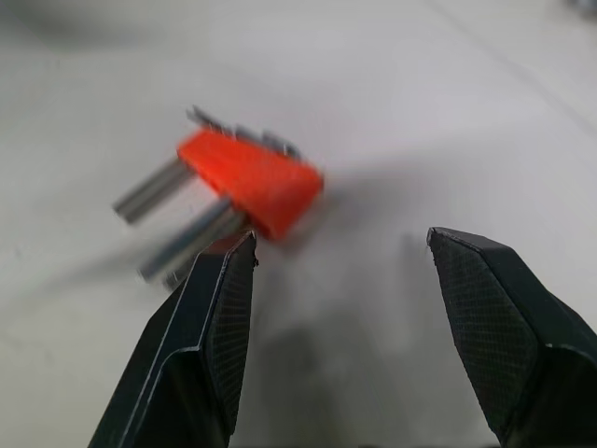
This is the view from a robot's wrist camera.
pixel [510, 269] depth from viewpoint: 7.1 centimeters
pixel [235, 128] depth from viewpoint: 14.1 centimeters
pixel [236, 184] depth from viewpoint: 11.7 centimeters
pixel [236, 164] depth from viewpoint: 12.2 centimeters
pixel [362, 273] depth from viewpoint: 11.9 centimeters
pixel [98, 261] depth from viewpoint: 10.9 centimeters
